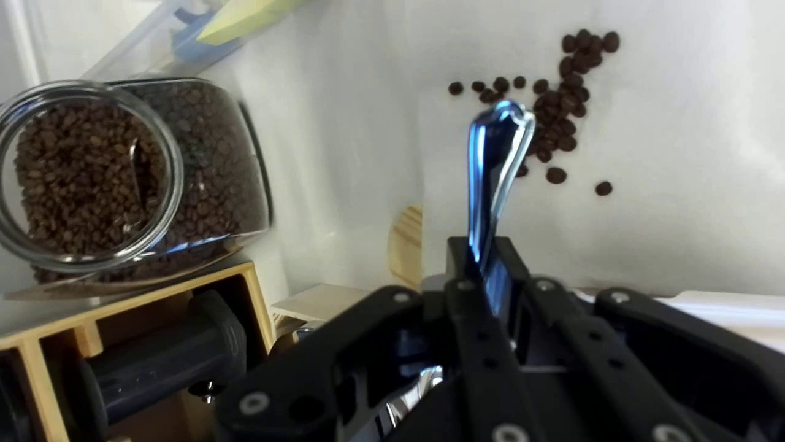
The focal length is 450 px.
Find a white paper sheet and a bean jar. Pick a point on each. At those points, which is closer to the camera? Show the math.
White paper sheet: pixel (679, 135), depth ≈ 22.9 cm
Bean jar: pixel (135, 198), depth ≈ 35.6 cm
Depths: 22.9 < 35.6
Closer: white paper sheet
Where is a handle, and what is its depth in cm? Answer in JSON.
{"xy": [503, 126], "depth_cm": 13.6}
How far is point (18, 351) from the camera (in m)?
0.306
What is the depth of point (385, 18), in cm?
31.9
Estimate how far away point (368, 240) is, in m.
0.366
